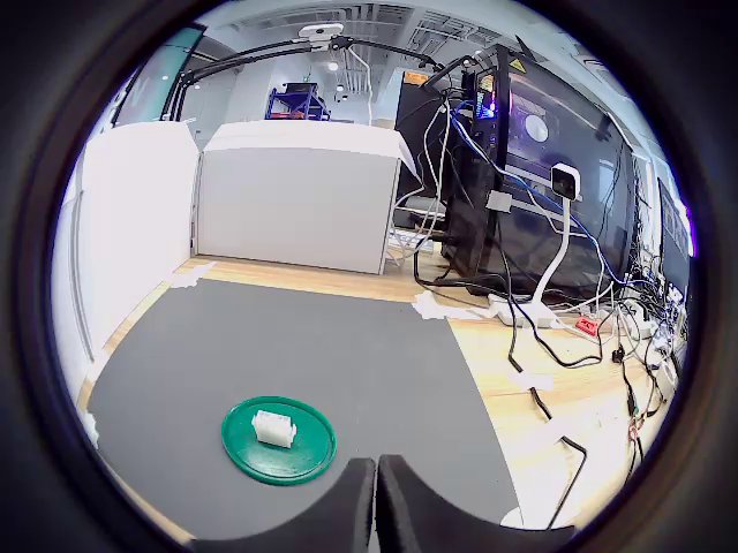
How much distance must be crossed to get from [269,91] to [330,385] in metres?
4.549

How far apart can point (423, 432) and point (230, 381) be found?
16.8 centimetres

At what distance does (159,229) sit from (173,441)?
13.08 inches

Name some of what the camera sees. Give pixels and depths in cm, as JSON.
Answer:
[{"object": "white terminal", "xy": [276, 429], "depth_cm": 18.3}, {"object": "green lid", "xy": [303, 456], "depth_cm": 18.5}]

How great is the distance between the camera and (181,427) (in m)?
0.176

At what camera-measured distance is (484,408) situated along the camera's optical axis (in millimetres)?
259

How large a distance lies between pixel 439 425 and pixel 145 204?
430 millimetres

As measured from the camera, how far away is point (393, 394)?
271mm

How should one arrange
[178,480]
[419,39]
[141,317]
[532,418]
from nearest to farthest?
[178,480]
[532,418]
[141,317]
[419,39]

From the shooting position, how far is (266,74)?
334.3 centimetres

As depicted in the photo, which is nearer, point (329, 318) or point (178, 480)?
point (178, 480)

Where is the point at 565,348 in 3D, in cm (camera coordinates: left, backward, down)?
(-27.6, -37.3, 9.0)

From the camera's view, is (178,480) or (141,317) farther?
(141,317)

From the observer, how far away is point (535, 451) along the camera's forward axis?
7.88 inches

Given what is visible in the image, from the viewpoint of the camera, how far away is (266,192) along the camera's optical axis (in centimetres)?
46.9

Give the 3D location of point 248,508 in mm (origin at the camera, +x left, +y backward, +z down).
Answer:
(77, -129, 140)

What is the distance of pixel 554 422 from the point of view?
233 millimetres

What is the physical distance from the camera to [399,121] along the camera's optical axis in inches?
22.97
